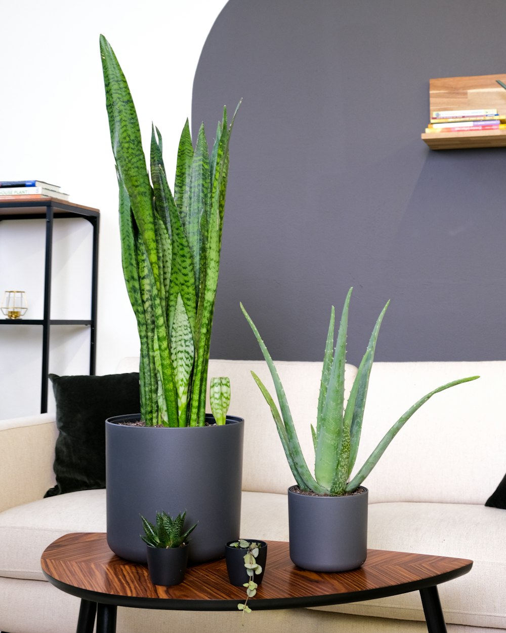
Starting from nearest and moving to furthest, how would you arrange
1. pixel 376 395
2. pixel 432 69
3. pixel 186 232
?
pixel 186 232
pixel 376 395
pixel 432 69

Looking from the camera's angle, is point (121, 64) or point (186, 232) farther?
point (121, 64)

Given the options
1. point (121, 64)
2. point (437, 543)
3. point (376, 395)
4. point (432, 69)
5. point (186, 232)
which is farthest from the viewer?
point (121, 64)

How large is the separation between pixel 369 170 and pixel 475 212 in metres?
0.45

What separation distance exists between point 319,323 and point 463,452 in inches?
34.7

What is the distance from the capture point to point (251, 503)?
189 cm

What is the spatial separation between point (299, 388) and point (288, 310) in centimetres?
61

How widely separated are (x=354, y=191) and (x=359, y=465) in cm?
117

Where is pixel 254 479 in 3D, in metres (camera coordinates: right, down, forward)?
(0.00, 0.52, 2.09)

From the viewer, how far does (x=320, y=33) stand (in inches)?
108

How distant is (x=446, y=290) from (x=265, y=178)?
0.87m

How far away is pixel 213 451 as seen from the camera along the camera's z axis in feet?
3.56

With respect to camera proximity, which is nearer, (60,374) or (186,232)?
(186,232)

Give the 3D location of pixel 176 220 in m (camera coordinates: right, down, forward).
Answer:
(-0.14, -0.17, 1.20)

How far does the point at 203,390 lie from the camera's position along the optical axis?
1196 mm

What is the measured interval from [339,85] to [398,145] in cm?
36

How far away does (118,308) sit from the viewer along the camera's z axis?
298 cm

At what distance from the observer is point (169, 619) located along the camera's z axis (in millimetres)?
1576

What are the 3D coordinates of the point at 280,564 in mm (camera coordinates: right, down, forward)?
(45, 405, 1081)

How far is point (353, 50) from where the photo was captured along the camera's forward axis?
2.70 meters

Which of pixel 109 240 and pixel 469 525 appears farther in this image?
pixel 109 240

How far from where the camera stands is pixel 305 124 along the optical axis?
2748 mm

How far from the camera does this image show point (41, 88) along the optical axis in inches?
125
